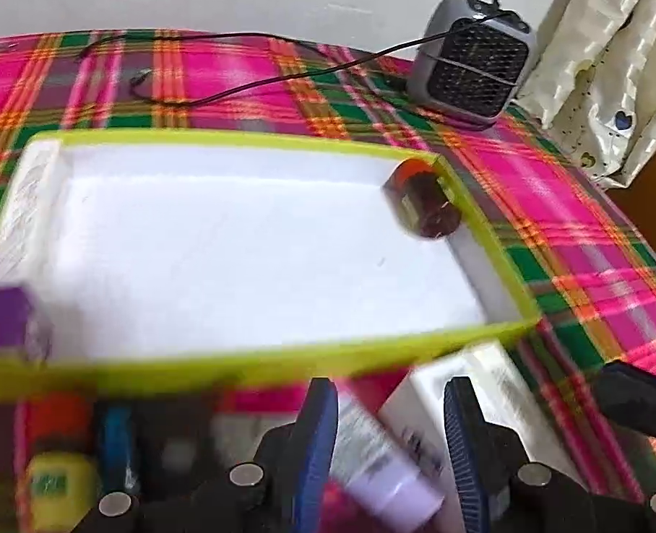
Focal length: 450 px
which of the white tube at (376, 461) and the surface at (280, 162) does the camera see from farther away

the surface at (280, 162)

What's the range from the camera to the brown bottle at (425, 208)? [centimeters]

~27.8 centimeters

Work out how far the yellow-green rimmed tray at (253, 363) is from the yellow-labelled bottle at (55, 479). [centimeters]

~9.1 centimeters

is the yellow-labelled bottle at (55, 479) further away than 20 centimeters from cam
(Y/N)

N

